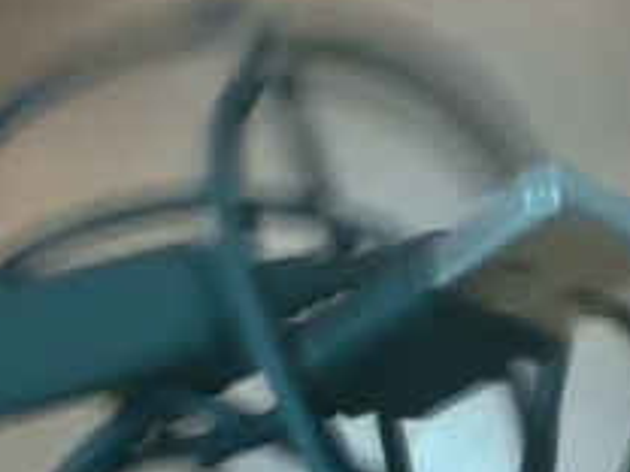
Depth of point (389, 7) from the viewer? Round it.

53 cm

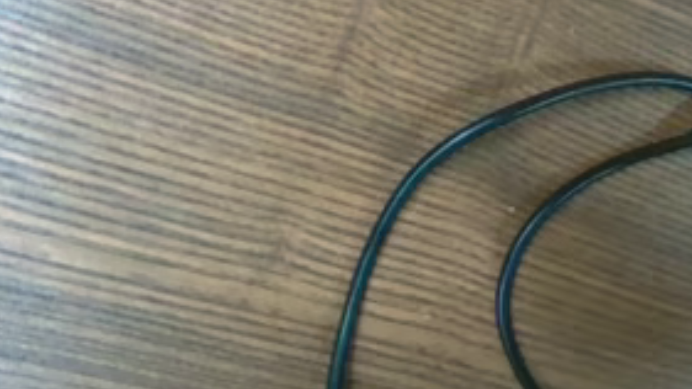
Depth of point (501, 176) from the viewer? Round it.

19 cm

